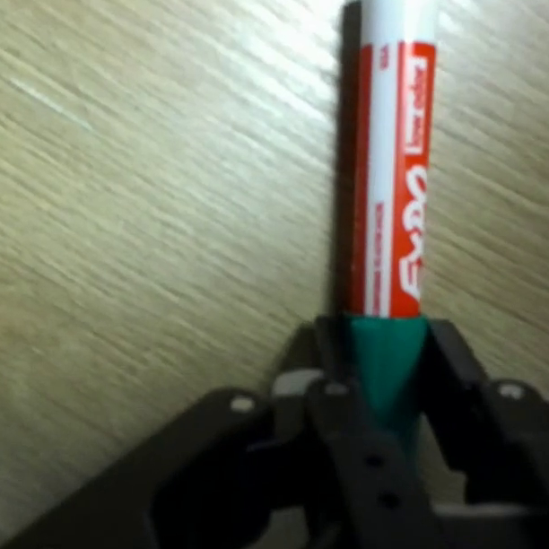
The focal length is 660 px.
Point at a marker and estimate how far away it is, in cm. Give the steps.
Position in the image: (396, 46)
Endpoints: (355, 212), (424, 214)
Size in the image = sqrt((424 - 355)^2 + (214 - 212)^2) = 69 px
True size: about 1.7 cm
Distance = focal length * true size / size in the image = 660 * 1.7 / 69 = 16.3 cm
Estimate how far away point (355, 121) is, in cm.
17.9
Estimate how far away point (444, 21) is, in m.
0.18
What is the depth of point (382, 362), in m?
0.16
